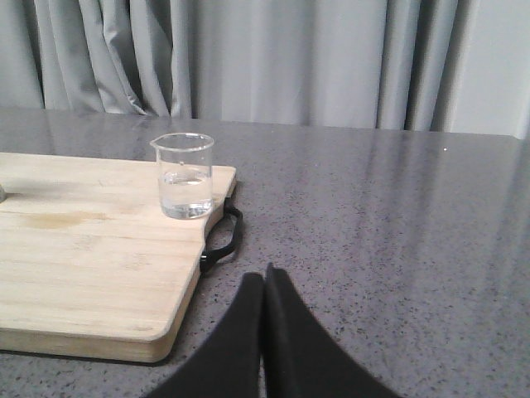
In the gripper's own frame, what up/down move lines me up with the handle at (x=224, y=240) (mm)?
89 millimeters down
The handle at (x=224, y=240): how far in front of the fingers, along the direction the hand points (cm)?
20.8 centimeters
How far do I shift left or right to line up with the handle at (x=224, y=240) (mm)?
35 millimeters to the left
